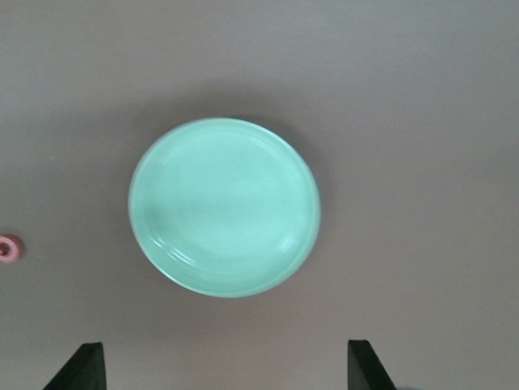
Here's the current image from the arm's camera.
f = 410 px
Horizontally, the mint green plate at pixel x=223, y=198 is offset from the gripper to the left.
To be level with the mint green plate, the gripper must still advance 29.2 cm.
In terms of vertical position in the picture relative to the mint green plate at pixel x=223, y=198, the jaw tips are further down.
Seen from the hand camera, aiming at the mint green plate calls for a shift up.
